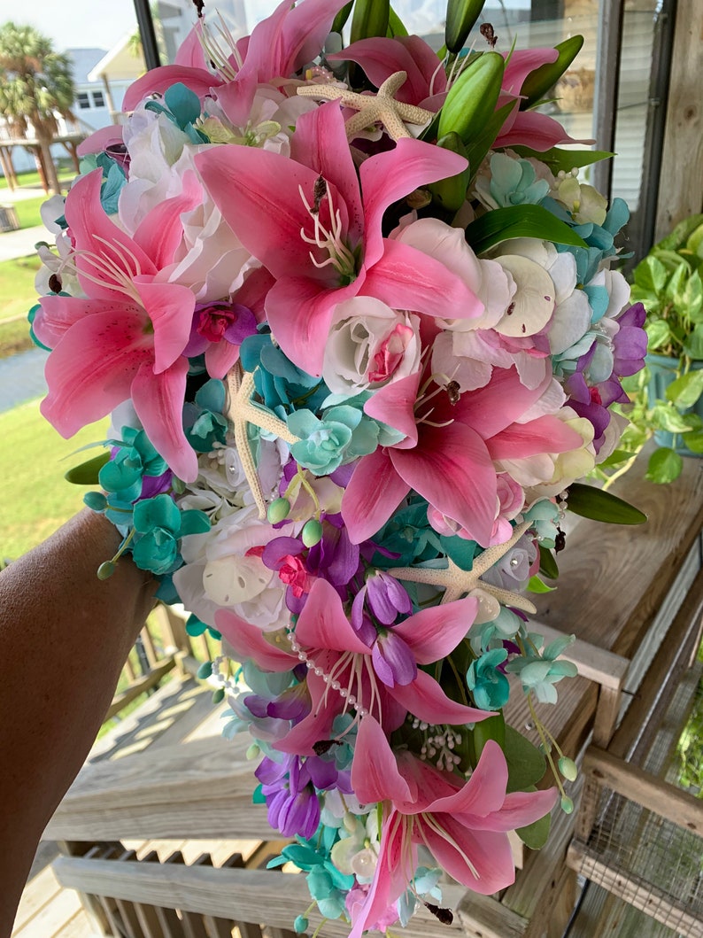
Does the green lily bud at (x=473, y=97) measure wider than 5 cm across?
No.
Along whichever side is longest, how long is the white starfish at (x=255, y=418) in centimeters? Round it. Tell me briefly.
around 8 cm
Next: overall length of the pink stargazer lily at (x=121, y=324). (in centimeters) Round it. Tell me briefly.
Probably 15 cm.
